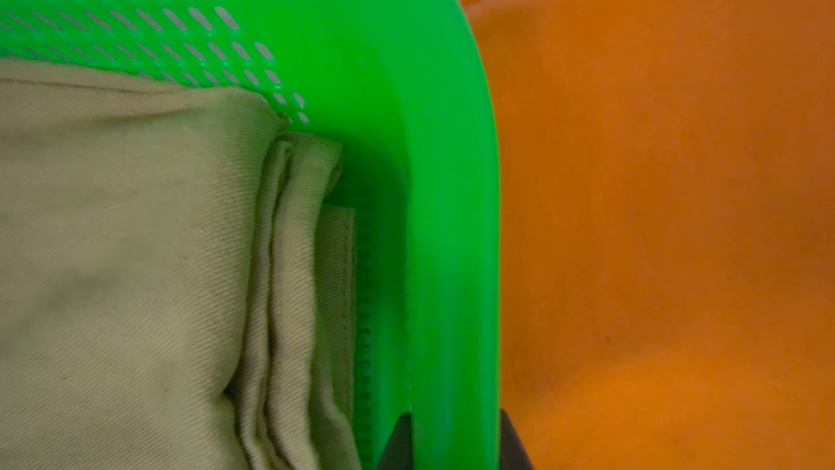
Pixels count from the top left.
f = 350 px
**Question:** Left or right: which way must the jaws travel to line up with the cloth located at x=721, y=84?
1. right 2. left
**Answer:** 1

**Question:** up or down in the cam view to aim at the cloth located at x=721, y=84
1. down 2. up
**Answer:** 2

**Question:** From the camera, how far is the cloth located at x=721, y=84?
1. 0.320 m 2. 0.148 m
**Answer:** 2

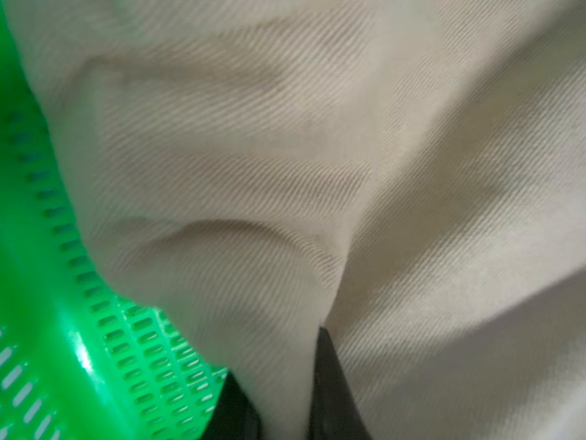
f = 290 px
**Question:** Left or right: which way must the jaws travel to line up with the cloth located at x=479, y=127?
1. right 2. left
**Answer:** 1

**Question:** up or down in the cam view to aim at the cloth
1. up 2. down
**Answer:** 1

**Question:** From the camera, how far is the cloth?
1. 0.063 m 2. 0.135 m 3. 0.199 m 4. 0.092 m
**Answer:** 4

